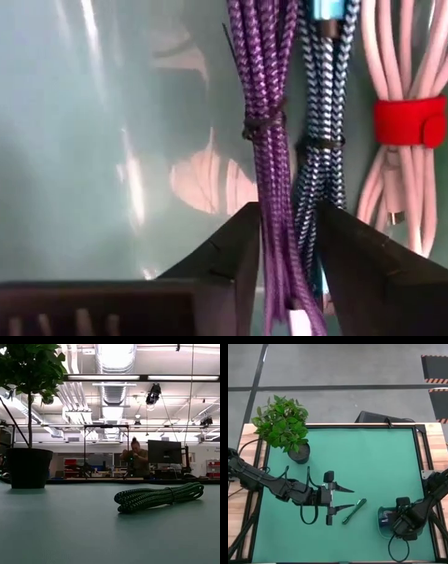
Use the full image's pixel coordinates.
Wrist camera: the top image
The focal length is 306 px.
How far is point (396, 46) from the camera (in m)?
0.091
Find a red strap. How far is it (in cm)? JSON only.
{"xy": [411, 120], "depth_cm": 8.7}
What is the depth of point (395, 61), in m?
0.088
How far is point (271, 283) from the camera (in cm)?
10.2
